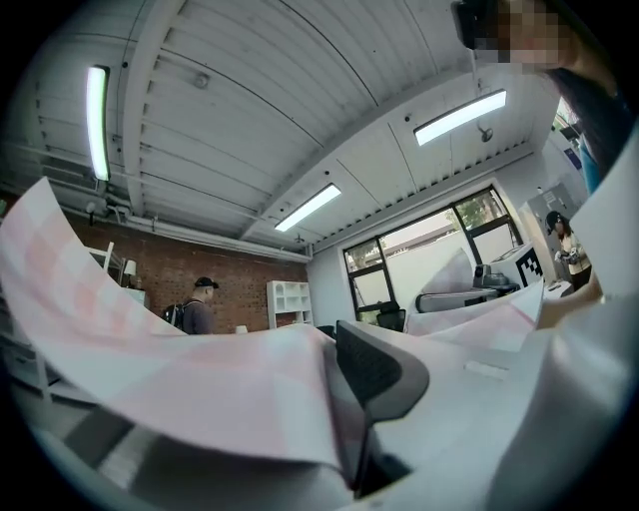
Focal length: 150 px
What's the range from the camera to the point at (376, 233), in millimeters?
3172
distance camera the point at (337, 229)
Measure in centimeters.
340.3
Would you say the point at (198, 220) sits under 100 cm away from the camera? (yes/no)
no
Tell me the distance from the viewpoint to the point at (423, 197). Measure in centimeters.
235.3
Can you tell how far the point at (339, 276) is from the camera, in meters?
3.476
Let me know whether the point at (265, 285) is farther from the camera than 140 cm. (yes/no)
yes
